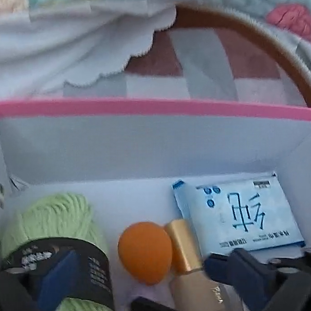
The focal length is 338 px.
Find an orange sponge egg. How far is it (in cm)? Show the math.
Location: (143, 253)
Opposite edges: (125, 229), (167, 272)
Span in the image = √((167 − 125)² + (272 − 229)²) = 60 px
True span ≈ 4.6 cm
Distance from the camera = focal length × true span ÷ span in the image = 338 × 4.6 ÷ 60 = 25.9 cm
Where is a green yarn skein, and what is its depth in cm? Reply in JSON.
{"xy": [59, 222], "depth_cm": 20.9}
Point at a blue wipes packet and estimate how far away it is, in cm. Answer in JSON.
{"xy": [241, 220], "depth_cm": 29.9}
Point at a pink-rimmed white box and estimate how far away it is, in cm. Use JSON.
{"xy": [155, 107], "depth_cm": 23.3}
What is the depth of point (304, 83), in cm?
30.3
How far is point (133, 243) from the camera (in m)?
0.250
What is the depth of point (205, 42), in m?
0.335
